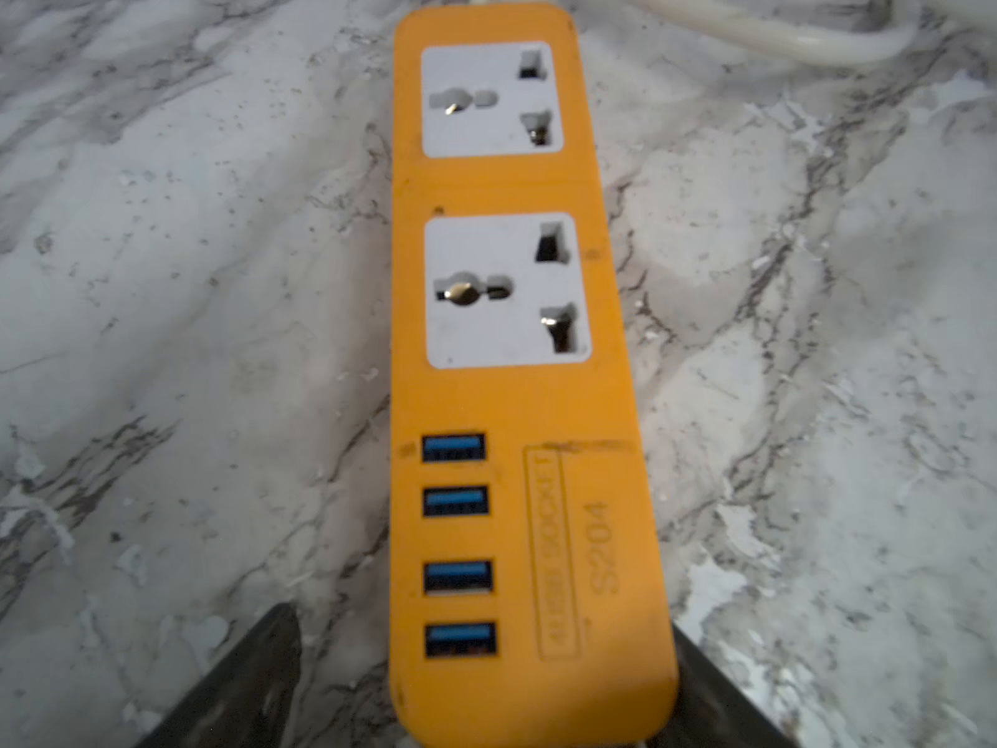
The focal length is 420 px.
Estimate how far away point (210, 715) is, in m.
0.062
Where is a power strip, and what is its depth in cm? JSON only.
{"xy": [529, 606], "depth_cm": 6.9}
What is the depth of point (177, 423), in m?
0.113
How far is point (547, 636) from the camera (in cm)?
6.8
